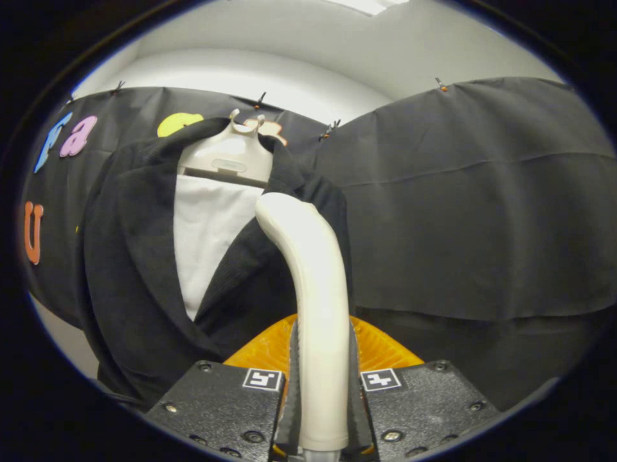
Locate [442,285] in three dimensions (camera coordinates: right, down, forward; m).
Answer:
(0.265, 0.127, 0.337)

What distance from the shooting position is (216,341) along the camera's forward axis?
179 millimetres

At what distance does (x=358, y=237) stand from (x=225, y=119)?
1.482ft

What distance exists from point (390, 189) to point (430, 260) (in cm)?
23.3

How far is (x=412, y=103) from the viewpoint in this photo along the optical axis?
462 mm

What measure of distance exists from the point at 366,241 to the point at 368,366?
468 millimetres

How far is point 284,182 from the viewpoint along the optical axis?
242 millimetres

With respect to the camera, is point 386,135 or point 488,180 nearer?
point 488,180

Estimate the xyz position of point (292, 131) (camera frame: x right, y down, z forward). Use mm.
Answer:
(-82, -505, 814)

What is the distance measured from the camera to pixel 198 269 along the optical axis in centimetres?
19.4

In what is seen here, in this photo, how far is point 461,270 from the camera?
0.311 m

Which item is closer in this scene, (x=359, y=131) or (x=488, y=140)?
(x=488, y=140)

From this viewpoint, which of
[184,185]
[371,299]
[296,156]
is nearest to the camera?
[184,185]

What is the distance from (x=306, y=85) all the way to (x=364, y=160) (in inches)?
31.23

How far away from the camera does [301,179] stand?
0.873 ft

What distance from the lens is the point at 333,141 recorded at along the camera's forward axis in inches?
30.51

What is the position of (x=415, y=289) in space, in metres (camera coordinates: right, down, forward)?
(0.228, 0.145, 0.387)

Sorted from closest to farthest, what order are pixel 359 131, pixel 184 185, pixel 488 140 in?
pixel 184 185, pixel 488 140, pixel 359 131

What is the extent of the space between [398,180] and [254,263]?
430mm

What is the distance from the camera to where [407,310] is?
1.286ft

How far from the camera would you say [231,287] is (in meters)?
0.198

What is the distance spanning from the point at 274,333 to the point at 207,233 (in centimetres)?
15.1

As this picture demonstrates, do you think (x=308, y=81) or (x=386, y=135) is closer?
(x=386, y=135)
